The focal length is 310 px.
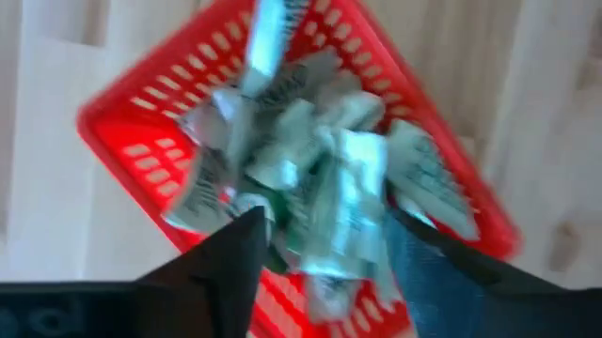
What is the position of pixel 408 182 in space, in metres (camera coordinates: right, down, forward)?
(0.045, 0.004, 0.129)

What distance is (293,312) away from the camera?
15.1 cm

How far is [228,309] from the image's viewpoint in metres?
0.069

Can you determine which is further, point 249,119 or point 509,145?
point 509,145

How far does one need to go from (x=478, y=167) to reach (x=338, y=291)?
0.375ft

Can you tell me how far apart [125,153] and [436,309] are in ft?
0.400

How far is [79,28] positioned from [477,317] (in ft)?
0.695

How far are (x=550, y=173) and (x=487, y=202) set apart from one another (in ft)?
0.316

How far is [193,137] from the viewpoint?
6.33 inches

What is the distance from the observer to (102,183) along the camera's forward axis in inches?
6.69

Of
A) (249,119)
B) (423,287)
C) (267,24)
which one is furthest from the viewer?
(249,119)

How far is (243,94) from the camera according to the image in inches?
5.20

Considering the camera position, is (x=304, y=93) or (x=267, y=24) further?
(x=304, y=93)

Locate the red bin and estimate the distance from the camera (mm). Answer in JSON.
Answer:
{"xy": [107, 131], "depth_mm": 118}

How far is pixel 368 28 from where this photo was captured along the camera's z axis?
0.115 m

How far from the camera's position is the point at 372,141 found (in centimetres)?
11.9

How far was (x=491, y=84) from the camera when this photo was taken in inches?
6.93

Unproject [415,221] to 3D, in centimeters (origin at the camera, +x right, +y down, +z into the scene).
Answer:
(3.5, 1.6, 9.6)
